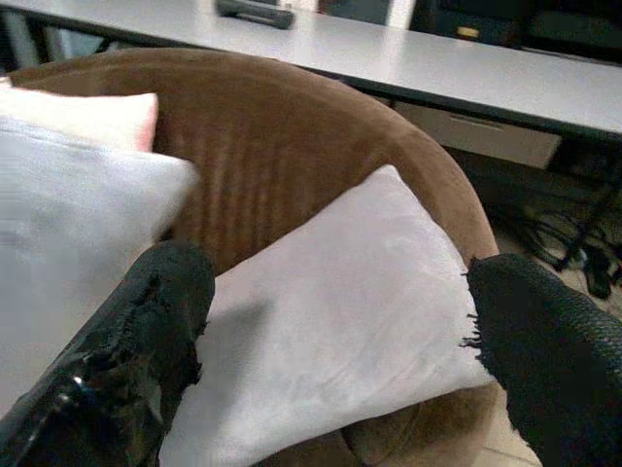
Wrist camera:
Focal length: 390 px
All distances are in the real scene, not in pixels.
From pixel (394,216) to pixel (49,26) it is 88.7 cm.
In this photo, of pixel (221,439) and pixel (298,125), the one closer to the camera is pixel (221,439).
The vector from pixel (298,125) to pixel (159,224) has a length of 30.0 cm.
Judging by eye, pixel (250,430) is 33.8 cm from the camera.
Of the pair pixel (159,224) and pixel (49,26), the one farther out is pixel (49,26).
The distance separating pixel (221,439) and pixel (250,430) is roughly 3.0 cm.
